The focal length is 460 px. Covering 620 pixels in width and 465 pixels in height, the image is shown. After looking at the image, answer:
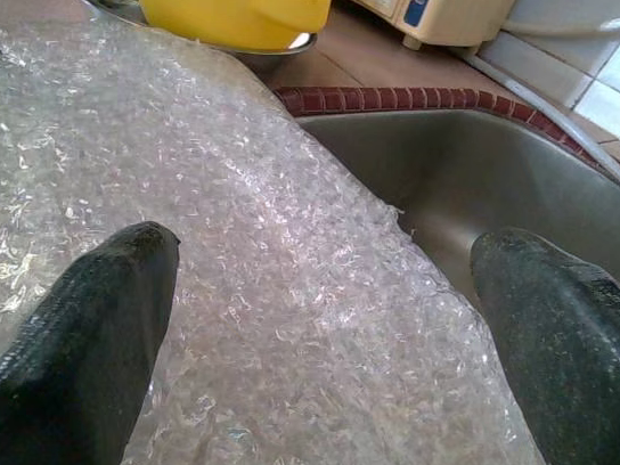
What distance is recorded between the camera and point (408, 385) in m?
0.120

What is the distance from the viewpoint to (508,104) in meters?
0.447

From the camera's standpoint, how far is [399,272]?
0.511ft

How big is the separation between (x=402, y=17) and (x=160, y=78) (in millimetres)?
313

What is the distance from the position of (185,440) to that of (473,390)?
78 millimetres

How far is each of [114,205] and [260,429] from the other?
8.4 cm

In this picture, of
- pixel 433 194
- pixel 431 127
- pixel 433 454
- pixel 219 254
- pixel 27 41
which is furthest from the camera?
pixel 433 194

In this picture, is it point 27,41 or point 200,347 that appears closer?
point 200,347

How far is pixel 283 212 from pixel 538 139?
0.365 meters

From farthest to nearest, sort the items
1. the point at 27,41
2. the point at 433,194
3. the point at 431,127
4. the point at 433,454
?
1. the point at 433,194
2. the point at 431,127
3. the point at 27,41
4. the point at 433,454

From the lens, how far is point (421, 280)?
15.5cm

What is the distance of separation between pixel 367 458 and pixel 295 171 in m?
0.112

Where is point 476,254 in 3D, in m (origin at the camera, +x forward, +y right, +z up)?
(0.101, 0.037, -0.005)

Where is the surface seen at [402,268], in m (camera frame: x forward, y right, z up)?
(0.158, 0.032, -0.012)

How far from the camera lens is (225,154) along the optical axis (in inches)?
7.04

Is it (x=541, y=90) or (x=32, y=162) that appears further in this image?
(x=541, y=90)

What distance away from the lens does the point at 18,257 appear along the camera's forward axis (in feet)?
0.392

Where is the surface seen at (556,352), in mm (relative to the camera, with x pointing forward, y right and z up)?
(71, 38, -19)

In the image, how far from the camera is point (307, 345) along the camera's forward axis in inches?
4.77

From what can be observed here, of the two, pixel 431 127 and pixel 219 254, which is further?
pixel 431 127

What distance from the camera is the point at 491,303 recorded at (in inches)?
3.68

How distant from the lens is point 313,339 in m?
0.124

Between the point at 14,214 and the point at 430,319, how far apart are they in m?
0.129
